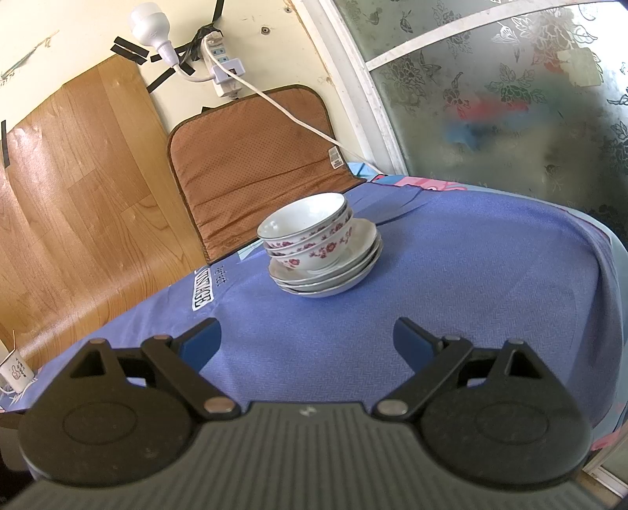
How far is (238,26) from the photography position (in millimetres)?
538

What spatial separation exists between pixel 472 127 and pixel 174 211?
2.077 feet

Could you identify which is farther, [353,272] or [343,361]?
[353,272]

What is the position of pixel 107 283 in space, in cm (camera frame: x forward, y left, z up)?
(57.3, 45.7, -7.6)

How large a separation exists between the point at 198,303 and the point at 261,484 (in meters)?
0.398

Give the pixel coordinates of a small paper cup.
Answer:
(14, 373)

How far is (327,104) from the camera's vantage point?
0.662 meters

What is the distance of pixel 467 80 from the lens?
37.9 centimetres

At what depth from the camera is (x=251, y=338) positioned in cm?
27.5

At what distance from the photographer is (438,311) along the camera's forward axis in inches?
8.19

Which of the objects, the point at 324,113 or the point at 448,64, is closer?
the point at 448,64

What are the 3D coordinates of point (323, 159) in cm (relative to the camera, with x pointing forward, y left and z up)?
(67.3, -4.9, 21.9)

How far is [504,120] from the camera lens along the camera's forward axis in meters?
0.364

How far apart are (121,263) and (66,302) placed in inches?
7.92

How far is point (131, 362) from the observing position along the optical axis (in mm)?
75

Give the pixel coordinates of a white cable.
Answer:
(247, 84)

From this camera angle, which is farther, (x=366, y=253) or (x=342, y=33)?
(x=342, y=33)

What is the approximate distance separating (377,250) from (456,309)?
0.098 meters

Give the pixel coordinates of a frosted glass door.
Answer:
(510, 90)

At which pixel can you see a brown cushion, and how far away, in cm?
(255, 165), 61.8 cm

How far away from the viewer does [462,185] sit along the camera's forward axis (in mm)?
369
